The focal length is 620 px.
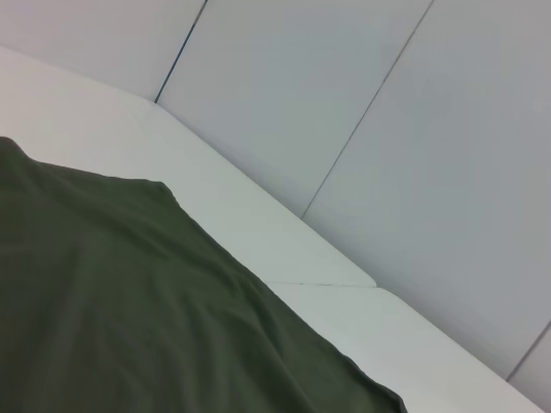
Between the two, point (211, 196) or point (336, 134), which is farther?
point (336, 134)

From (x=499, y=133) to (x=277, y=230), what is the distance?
12.97 inches

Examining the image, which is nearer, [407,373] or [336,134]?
[407,373]

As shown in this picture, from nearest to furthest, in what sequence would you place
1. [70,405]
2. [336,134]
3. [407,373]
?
[70,405] < [407,373] < [336,134]

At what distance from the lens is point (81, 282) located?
1.441 feet

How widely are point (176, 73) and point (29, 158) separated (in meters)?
0.659

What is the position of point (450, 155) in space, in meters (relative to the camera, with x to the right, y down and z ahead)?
(0.248, -0.072, 0.892)

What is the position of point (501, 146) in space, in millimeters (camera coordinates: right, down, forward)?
(305, -81, 855)

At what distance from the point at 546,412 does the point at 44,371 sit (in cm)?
67.3

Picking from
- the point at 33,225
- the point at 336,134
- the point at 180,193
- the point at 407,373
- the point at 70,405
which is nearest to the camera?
the point at 70,405

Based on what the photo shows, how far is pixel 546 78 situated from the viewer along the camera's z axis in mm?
832

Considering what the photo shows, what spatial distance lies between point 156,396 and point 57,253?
0.149 meters

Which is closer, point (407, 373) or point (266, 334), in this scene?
point (266, 334)

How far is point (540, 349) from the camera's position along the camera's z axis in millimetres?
805

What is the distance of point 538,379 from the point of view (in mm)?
802

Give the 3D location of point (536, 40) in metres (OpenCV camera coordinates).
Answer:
(0.345, -0.220, 0.843)

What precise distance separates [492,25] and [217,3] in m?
0.496

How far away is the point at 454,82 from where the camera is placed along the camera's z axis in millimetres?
899

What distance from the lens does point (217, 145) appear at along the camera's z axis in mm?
1118

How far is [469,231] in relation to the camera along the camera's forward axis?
2.846 ft

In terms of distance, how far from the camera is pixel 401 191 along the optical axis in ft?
3.045

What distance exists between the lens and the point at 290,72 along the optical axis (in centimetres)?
105.1

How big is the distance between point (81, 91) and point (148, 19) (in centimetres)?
21.2
